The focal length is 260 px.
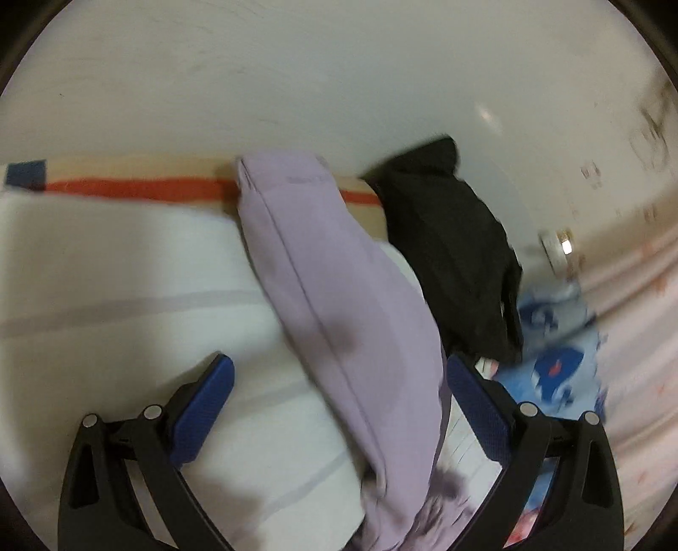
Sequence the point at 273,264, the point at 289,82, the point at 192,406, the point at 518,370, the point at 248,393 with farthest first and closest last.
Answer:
the point at 518,370, the point at 289,82, the point at 273,264, the point at 248,393, the point at 192,406

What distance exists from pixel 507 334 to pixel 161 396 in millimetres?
571

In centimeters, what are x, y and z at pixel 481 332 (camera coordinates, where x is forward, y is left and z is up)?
(39.5, -24.2, -8.2)

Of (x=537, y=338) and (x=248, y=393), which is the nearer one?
(x=248, y=393)

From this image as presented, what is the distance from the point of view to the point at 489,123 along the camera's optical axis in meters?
0.36

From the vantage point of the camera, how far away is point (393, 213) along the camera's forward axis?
15.06 inches

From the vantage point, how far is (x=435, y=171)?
379 millimetres

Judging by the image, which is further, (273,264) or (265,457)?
(273,264)

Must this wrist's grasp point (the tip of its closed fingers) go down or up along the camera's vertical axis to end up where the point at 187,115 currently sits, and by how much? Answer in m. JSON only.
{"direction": "up", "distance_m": 0.184}

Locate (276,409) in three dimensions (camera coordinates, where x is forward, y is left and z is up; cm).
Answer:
(12.5, 3.4, -6.7)

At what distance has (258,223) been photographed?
0.492ft

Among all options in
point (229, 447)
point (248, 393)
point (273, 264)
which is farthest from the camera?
point (273, 264)

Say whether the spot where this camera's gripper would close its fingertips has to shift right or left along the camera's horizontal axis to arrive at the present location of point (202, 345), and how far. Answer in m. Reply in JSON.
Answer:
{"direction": "left", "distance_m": 0.066}

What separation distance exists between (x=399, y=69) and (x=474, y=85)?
0.15 metres

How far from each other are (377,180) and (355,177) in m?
0.04

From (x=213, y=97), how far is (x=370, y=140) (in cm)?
22.3

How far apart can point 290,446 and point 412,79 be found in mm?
369

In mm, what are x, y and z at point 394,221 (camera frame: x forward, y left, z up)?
(383, -83, 96)

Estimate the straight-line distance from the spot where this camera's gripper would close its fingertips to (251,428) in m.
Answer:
0.06

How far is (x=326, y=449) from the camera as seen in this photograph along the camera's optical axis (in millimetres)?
137

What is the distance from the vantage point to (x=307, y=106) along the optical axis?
227mm

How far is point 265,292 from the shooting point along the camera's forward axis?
15.3cm

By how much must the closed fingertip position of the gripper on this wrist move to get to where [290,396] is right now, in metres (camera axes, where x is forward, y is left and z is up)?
(0.004, 0.028, -0.028)

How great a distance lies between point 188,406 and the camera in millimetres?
71

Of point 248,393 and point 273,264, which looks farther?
point 273,264

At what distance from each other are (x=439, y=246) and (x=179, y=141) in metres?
0.36

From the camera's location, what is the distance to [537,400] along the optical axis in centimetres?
73.0
